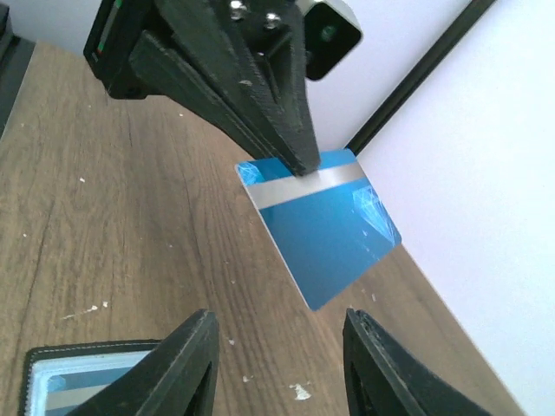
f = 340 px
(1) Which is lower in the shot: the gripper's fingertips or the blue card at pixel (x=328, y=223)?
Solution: The gripper's fingertips.
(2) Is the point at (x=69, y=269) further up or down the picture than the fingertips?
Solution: Up.
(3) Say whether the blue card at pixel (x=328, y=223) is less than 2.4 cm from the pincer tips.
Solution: No.
